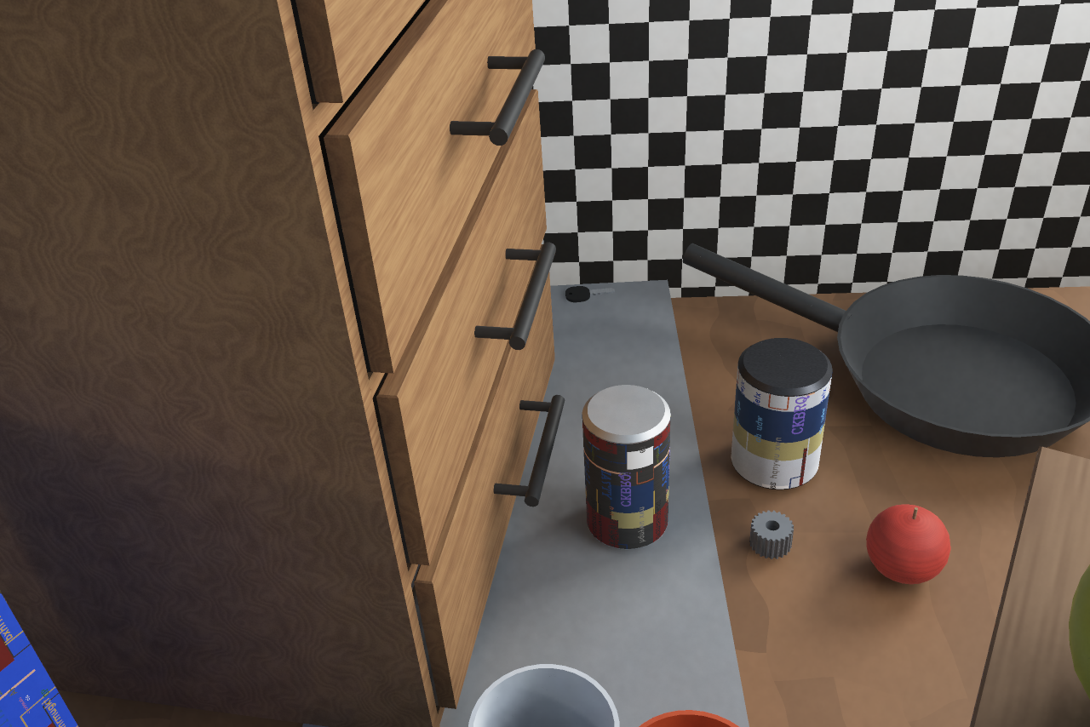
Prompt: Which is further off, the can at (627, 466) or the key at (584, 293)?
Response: I think the key.

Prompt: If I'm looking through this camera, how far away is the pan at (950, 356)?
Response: It's 0.989 meters away.

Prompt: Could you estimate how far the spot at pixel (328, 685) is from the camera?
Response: Close to 0.680 meters.

